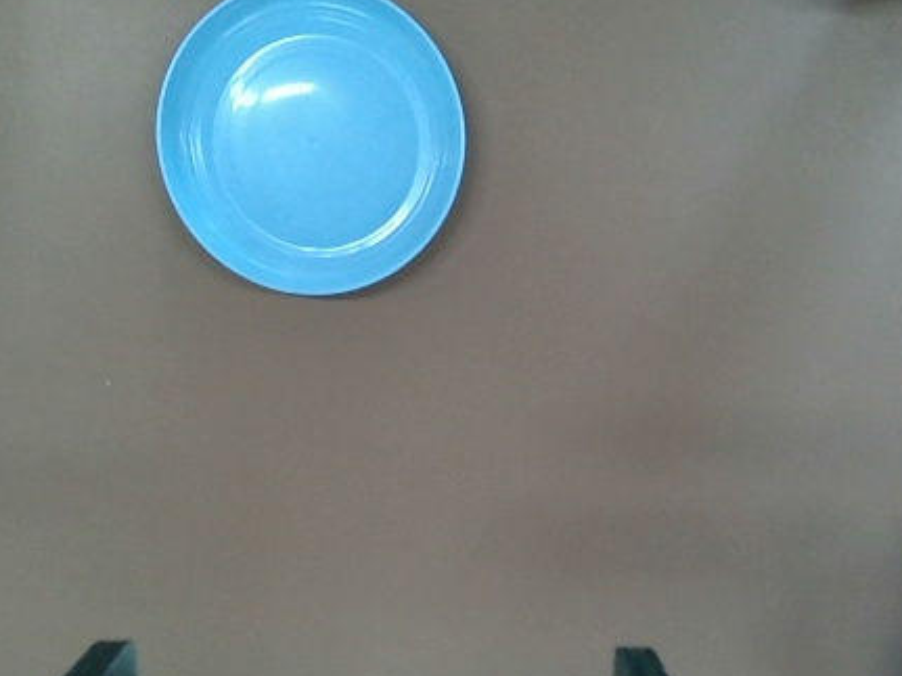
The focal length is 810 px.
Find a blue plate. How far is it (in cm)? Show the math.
Location: (312, 134)
Edges: (155, 136), (465, 136)
Span in pixels = 465 − 155 = 310 px
True span ≈ 20.2 cm
Depth = focal length × true span ÷ span in pixels = 810 × 20.2 ÷ 310 = 52.8 cm
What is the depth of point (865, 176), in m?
0.546
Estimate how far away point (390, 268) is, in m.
0.543
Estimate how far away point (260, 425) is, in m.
0.584
